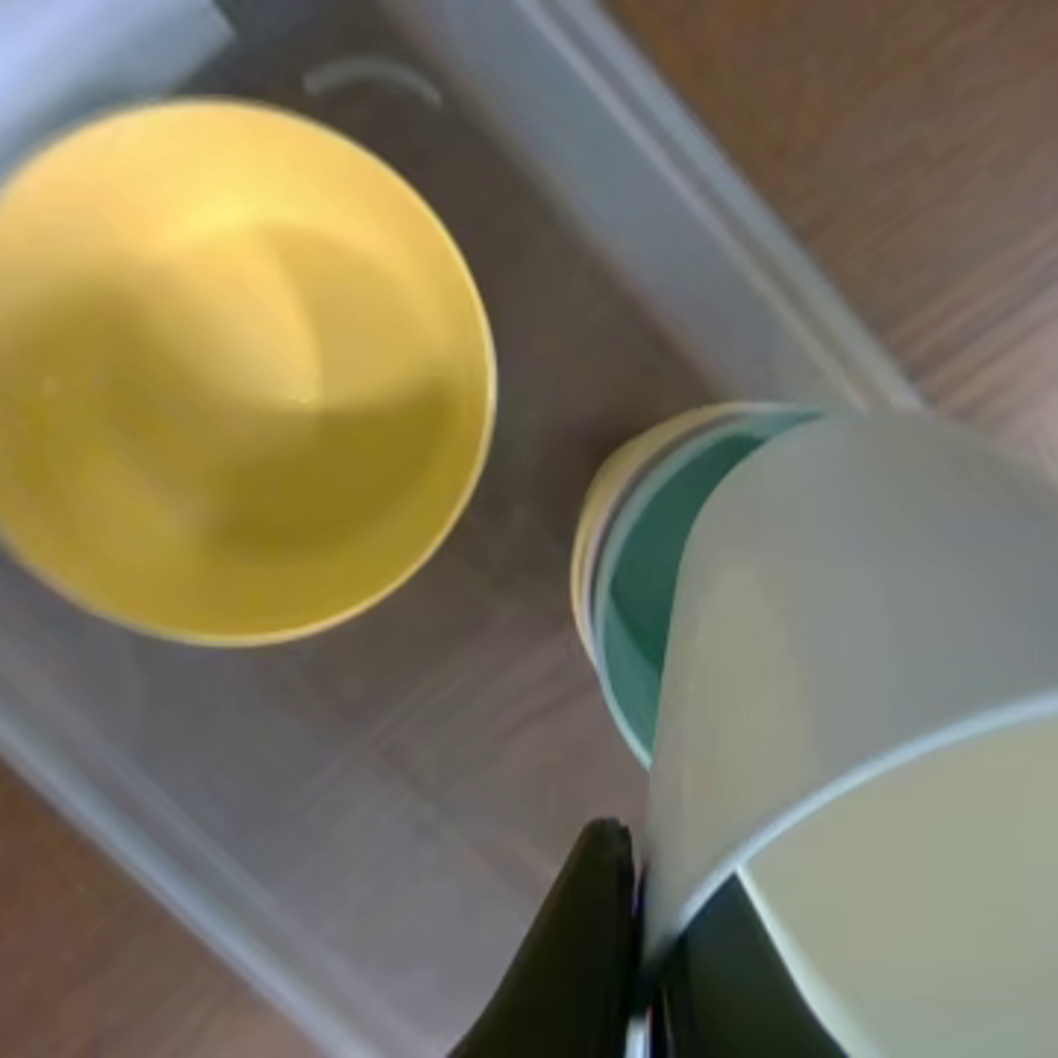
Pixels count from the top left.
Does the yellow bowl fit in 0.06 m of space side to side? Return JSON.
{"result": false}
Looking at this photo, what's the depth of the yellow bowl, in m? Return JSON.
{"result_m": 0.256}
